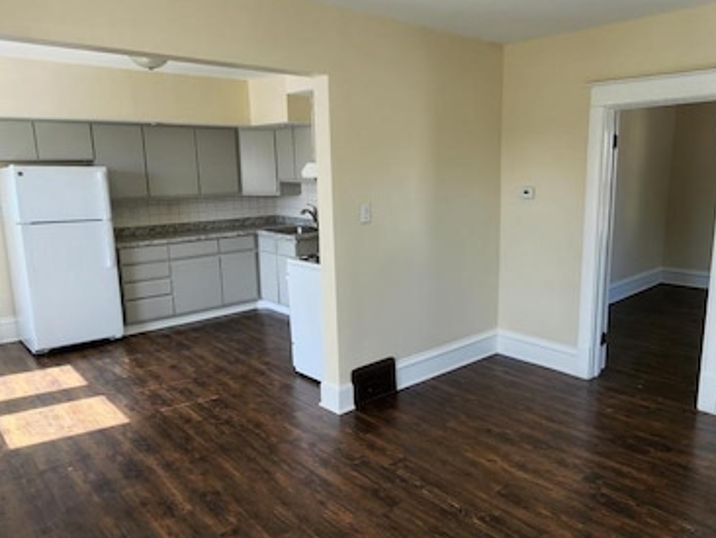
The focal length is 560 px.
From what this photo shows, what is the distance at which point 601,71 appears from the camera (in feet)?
11.9

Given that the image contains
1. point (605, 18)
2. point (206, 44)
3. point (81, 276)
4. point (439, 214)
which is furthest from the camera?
point (81, 276)

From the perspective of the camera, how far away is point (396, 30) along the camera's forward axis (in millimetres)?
3625

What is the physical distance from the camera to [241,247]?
6.26 metres

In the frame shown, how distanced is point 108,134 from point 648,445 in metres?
5.21

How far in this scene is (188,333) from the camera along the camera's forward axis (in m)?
5.71

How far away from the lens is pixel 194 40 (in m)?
2.81

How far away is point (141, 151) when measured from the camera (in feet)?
18.8

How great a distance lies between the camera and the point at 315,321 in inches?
157

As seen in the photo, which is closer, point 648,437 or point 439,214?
point 648,437

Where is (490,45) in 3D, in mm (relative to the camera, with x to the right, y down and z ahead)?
(1014, -1668, 4157)

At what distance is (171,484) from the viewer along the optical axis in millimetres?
2915

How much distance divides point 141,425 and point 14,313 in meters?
2.70

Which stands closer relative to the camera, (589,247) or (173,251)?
(589,247)

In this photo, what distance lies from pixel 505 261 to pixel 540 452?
1860 millimetres

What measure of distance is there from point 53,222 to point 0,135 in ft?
2.76

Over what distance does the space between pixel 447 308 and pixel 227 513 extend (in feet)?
7.23

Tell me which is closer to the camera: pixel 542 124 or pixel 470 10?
pixel 470 10

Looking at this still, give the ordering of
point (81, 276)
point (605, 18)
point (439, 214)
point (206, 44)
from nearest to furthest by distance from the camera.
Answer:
point (206, 44) < point (605, 18) < point (439, 214) < point (81, 276)

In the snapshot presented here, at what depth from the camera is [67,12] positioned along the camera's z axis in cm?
248

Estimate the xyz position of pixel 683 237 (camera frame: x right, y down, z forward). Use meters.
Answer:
(4.08, -0.38, 6.55)

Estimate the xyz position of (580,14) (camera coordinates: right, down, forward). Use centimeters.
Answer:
(138, -156, 334)

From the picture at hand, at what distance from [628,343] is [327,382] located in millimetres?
2800
